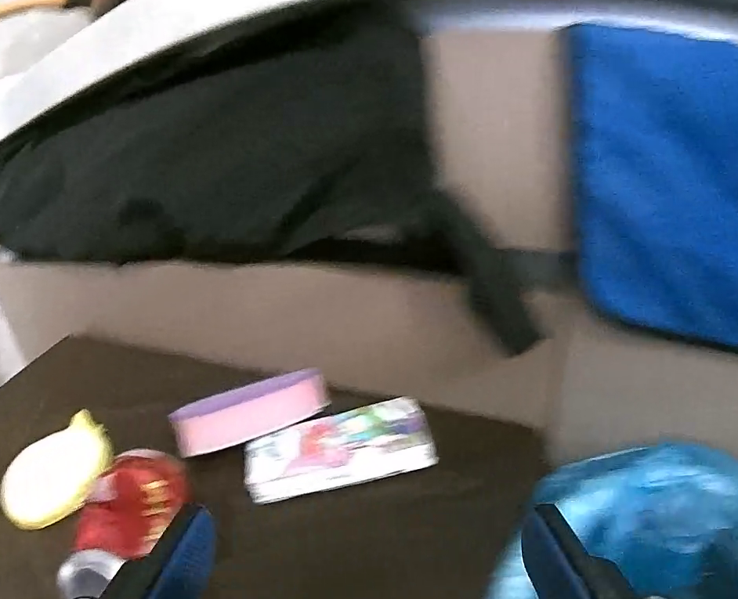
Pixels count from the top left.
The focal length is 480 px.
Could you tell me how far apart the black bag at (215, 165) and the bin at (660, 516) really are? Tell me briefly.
About 38.0 centimetres.
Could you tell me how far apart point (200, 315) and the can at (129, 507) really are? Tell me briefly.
About 23.0 centimetres.
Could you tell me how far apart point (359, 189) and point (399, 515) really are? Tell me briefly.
About 19.9 centimetres.
